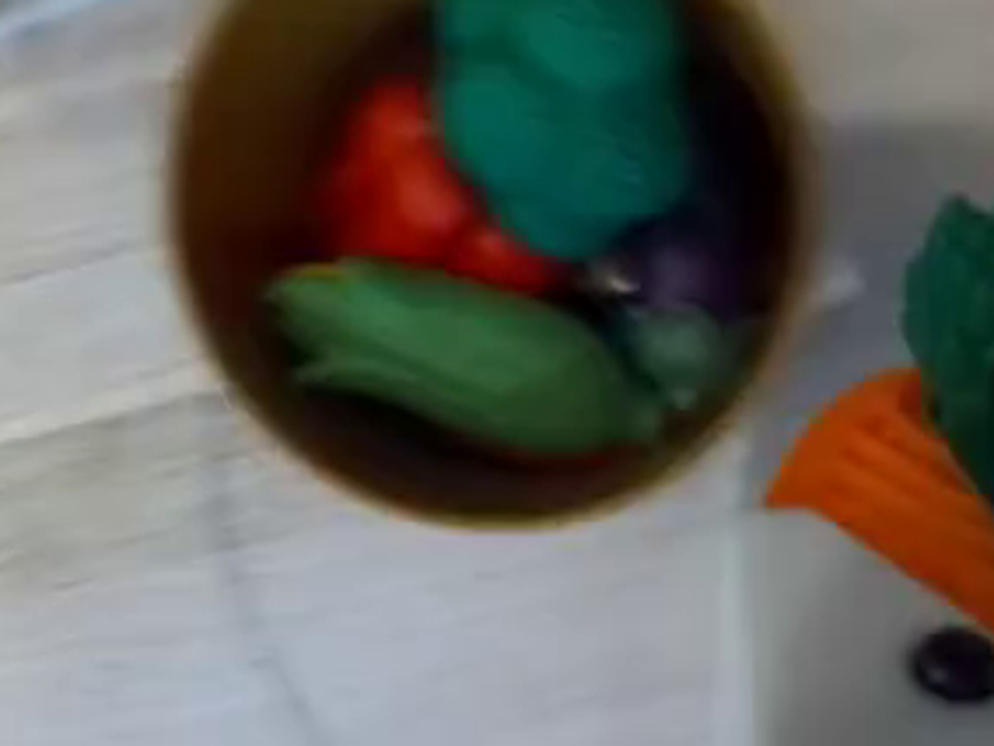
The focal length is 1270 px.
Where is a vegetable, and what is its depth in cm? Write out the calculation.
Position in the image: (442, 344)
Edge pixels: (273, 305), (660, 415)
Size in pixels = √((660 - 273)² + (415 - 305)²) = 402 px
Real size ≈ 9.2 cm
Distance from the camera = focal length · real size / size in pixels = 1270 · 9.2 / 402 = 29.1 cm
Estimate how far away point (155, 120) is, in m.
0.375
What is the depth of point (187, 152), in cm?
27.4
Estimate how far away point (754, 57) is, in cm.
27.0
